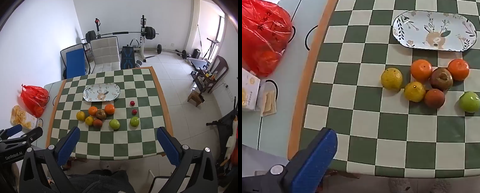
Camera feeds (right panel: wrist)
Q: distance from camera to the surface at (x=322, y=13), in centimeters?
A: 72.0cm.
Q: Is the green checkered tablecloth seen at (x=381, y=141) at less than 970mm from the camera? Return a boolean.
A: True
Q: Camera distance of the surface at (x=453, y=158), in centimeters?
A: 44.8cm.
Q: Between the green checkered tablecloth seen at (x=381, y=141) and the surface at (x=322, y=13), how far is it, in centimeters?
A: 54.1cm.
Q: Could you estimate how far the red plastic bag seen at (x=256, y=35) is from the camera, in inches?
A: 22.3in.
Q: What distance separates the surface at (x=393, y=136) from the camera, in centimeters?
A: 51.0cm.
